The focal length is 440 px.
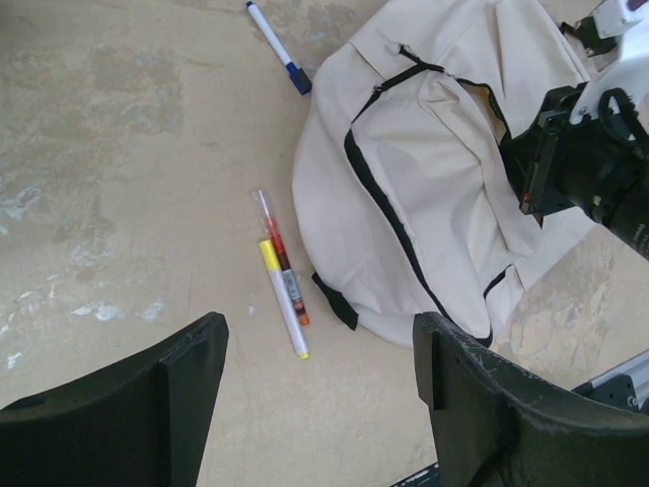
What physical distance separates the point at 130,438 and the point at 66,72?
1.321 feet

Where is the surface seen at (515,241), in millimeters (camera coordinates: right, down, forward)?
(205, -2, 456)

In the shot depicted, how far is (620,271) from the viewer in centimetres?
62.1

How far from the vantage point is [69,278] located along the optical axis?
0.375 metres

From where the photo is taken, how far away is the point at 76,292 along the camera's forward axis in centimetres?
37.5

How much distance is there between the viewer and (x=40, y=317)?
1.195 ft

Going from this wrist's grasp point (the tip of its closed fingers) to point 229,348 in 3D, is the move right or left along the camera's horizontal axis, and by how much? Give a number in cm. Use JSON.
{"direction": "left", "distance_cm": 8.9}

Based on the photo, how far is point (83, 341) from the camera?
0.374 metres

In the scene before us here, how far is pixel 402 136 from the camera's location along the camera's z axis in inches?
17.05

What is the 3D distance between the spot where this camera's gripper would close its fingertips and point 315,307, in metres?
0.303

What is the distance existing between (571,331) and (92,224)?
58.7 centimetres

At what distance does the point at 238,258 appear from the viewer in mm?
426

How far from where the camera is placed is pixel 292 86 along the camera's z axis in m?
0.461

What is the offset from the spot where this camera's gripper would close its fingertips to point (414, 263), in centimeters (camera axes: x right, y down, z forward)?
(7.5, -1.0, 21.3)

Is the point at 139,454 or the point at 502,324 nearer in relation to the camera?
the point at 139,454

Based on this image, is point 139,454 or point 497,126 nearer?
point 139,454

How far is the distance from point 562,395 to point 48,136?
425 mm

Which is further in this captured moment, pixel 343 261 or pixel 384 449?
pixel 384 449

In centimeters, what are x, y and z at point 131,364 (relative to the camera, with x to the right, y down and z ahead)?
(-4.2, 2.7, 9.7)

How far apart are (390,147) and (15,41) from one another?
336mm

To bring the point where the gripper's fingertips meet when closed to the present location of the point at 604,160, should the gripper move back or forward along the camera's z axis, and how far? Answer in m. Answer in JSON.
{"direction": "forward", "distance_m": 0.139}

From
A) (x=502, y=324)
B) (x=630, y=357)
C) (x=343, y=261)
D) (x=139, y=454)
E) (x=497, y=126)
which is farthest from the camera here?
(x=630, y=357)

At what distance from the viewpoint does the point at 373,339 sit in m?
0.470

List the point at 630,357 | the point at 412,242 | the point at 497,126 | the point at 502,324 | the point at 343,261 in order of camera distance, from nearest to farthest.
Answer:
the point at 412,242
the point at 343,261
the point at 497,126
the point at 502,324
the point at 630,357

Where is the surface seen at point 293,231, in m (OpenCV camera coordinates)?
(-0.031, -0.012, 0.448)

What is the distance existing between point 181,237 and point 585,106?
345 mm

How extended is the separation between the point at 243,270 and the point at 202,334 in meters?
0.308
